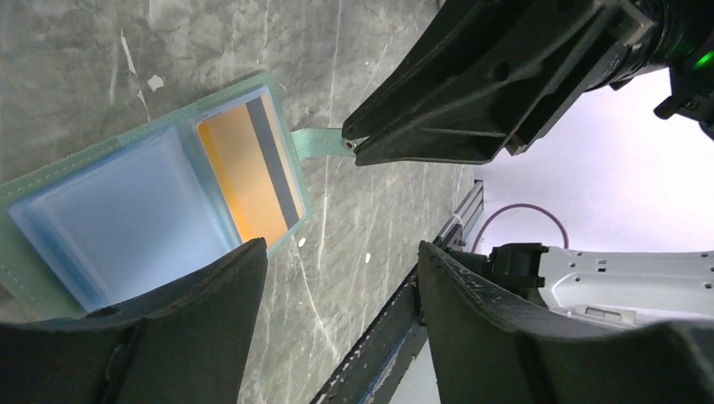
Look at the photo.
Is the spot at pixel (145, 138) set back farther from the camera than the spot at pixel (503, 363)? Yes.
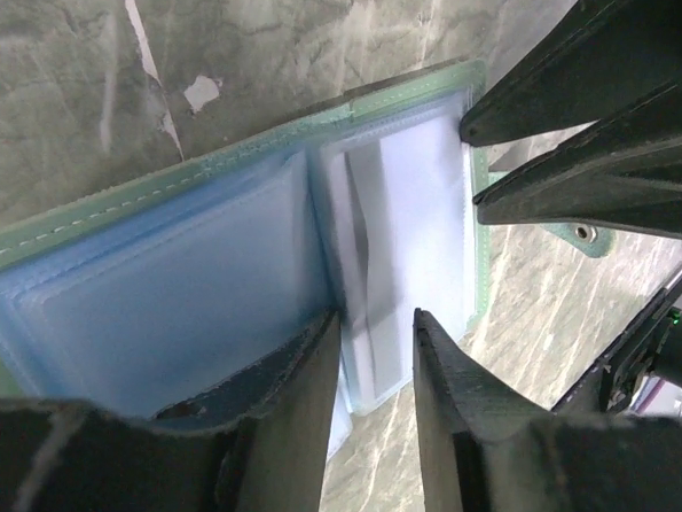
Is the spot at pixel (104, 358) set back farther from the camera than the spot at pixel (36, 445)? Yes.
